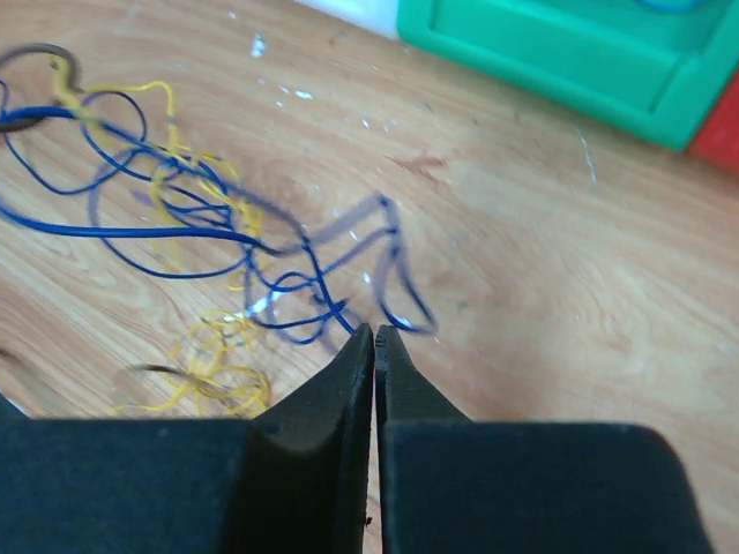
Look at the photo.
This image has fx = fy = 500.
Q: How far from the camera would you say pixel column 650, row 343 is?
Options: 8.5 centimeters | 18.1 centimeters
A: 18.1 centimeters
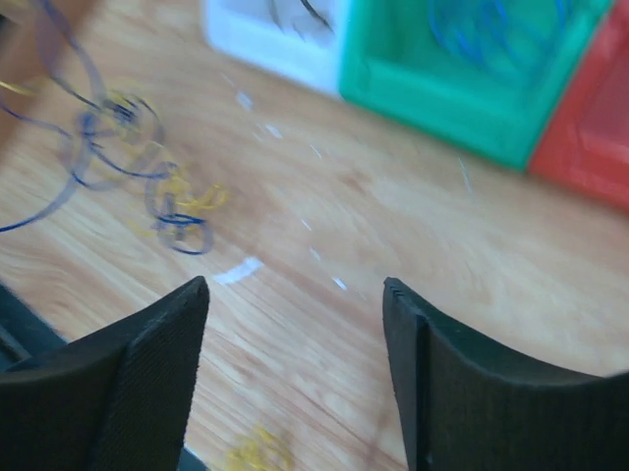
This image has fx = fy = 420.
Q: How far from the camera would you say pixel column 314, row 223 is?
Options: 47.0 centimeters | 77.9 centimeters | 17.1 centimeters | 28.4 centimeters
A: 28.4 centimeters
